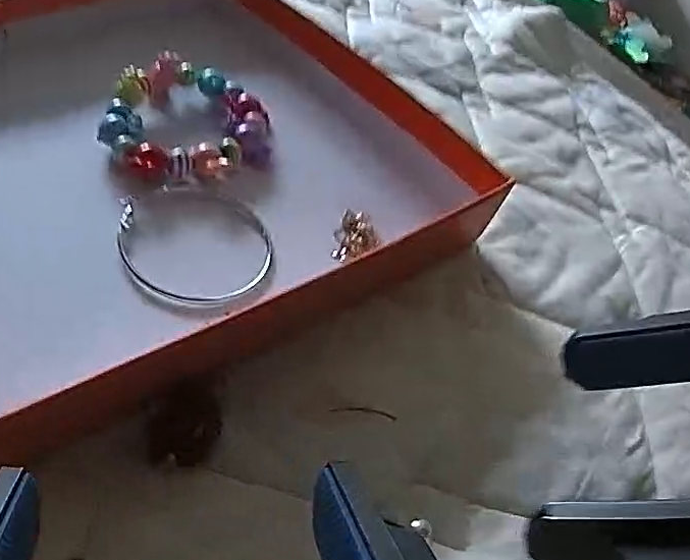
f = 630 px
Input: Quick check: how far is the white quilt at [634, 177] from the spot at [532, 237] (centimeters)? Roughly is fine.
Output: roughly 14 centimetres
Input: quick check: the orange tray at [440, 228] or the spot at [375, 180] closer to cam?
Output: the orange tray at [440, 228]
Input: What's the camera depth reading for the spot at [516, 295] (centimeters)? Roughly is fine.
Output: roughly 25 centimetres
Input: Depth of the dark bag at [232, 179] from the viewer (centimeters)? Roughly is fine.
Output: I can't spot any dark bag.
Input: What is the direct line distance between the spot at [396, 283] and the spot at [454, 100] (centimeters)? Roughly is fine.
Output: roughly 16 centimetres
